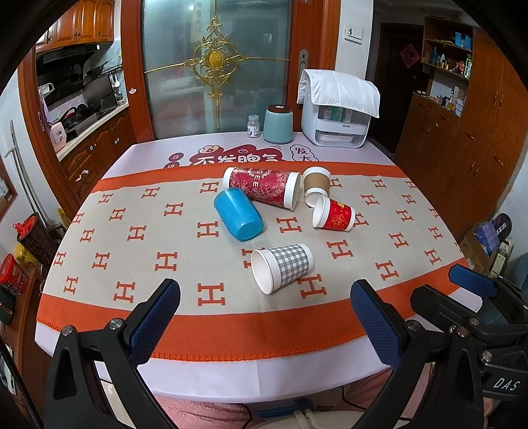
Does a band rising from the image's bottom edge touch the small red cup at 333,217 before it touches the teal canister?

Yes

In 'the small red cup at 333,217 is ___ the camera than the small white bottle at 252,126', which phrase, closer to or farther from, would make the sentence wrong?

Farther from

